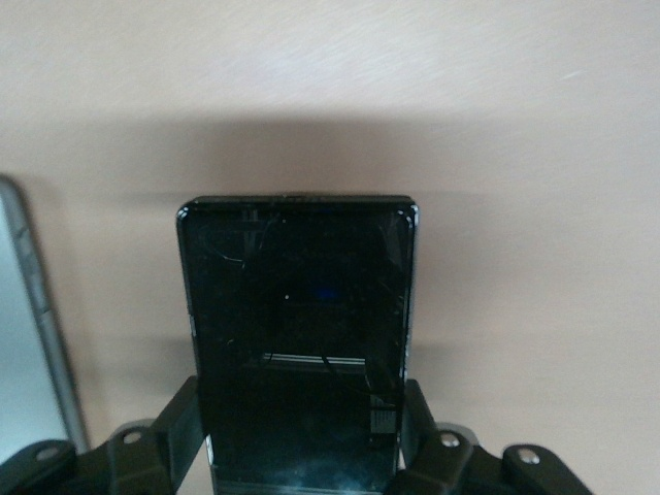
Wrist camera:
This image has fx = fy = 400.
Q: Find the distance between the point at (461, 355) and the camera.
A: It's about 6.3 in away.
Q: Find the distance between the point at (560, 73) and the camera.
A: It's about 5.0 in away.
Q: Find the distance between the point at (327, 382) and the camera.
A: It's about 5.1 in away.
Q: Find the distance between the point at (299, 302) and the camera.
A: It's about 4.8 in away.
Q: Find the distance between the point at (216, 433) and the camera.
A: It's about 5.4 in away.
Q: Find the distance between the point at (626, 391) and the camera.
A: It's about 6.5 in away.
